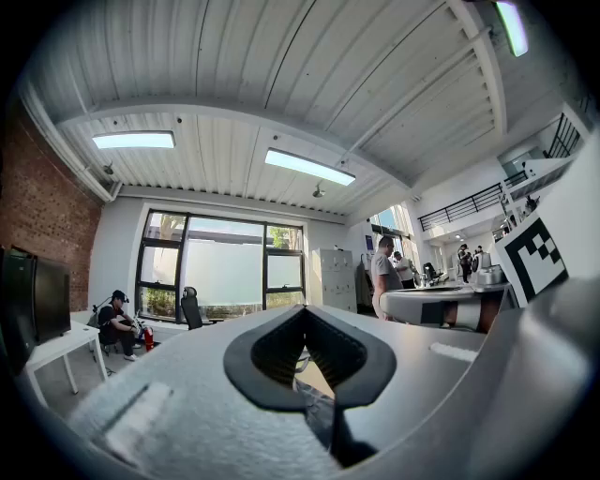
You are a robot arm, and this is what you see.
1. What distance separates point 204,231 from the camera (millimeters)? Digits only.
2559
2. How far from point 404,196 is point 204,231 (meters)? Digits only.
3.933
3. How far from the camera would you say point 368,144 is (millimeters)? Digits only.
1541
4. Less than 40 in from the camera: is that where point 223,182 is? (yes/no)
No.
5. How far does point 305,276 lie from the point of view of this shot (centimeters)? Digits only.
311.9
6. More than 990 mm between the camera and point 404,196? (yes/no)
Yes.
